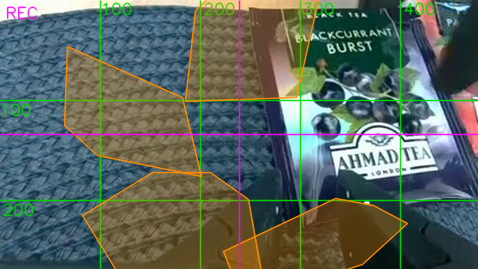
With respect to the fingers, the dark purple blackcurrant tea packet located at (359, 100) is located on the right.
